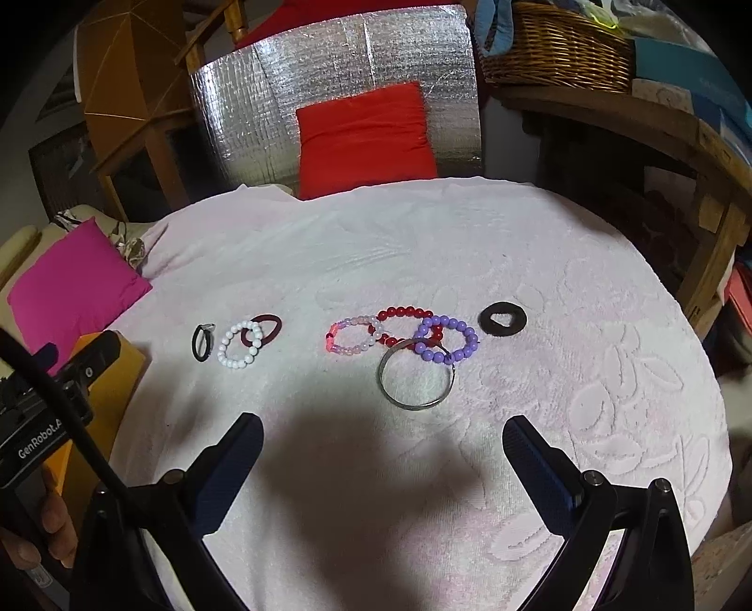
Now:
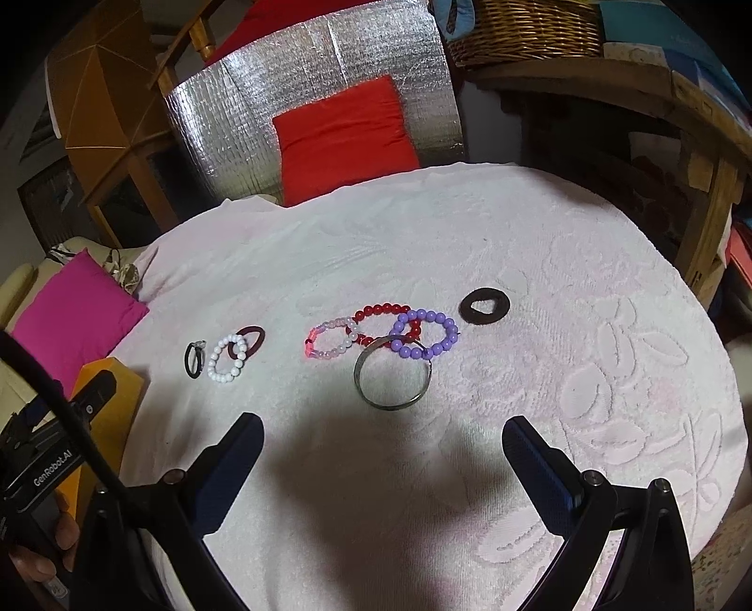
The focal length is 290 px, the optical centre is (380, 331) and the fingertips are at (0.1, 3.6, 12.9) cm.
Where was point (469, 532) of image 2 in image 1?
[483, 530]
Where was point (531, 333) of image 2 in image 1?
[546, 349]
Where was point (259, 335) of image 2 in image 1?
[276, 325]
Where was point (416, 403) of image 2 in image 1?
[438, 405]
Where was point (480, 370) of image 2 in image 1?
[498, 378]
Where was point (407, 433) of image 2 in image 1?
[428, 433]
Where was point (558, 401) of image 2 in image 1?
[568, 414]
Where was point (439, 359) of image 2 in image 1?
[460, 365]
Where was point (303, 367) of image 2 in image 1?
[323, 360]
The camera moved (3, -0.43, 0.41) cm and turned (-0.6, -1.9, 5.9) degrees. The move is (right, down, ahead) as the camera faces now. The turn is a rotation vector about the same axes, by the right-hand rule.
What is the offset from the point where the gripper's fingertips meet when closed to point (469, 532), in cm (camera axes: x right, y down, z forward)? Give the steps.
Match in image 1: (483, 530)
Lens distortion: too large to triangulate
Depth by eye: about 14.0 cm
Right of the camera: about 5.4 cm
Down from the camera: about 12.3 cm
Offset = (right, down, depth) - fingertips = (5.4, 12.3, 14.0) - (0.1, 3.6, 12.9) = (5.3, 8.7, 1.1) cm
Would the fingertips close on that exact spot? no
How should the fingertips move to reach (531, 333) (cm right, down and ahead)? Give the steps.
Match in image 1: (546, 349)
Lens distortion: too large to triangulate
Depth by eye: about 22.6 cm
Right of the camera: about 13.0 cm
Down from the camera: about 0.2 cm
Offset = (right, down, depth) - fingertips = (13.0, 0.2, 22.6) - (0.1, 3.6, 12.9) = (12.9, -3.4, 9.7) cm
Would the fingertips close on that exact spot? no
